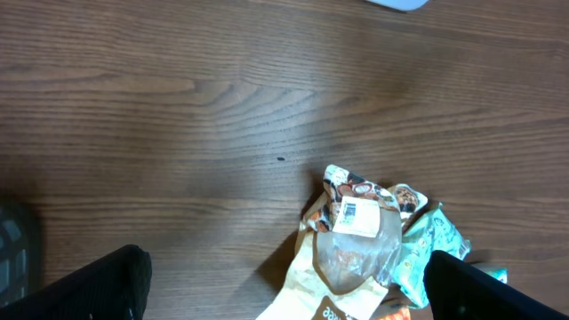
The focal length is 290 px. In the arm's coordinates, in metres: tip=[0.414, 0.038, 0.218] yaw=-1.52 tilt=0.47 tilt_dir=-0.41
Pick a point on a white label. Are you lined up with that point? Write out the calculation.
White label: at (358, 220)
Where the gripper would land: (238, 184)
Offset right in the image ≈ 0.117 m
Offset up in the image ≈ -0.032 m
Image right, in the arm's axes = (cos(yaw), sin(yaw)) = (cos(-1.52), sin(-1.52)) = (0.051, -0.999)
Image up, in the arm's axes = (-sin(yaw), cos(yaw)) = (0.999, 0.051)
Move = offset right * image right + offset up * image up = 0.117 * (0.051, -0.999) + (-0.032) * (0.999, 0.051) = (-0.026, -0.119) m
Target = tip + move = (0.414, 0.038) + (-0.026, -0.119) = (0.388, -0.081) m
Distance to move = sqrt((-0.026)^2 + (-0.119)^2) = 0.122 m
Lined up (within 0.02 m)? 0.122 >= 0.02, so no
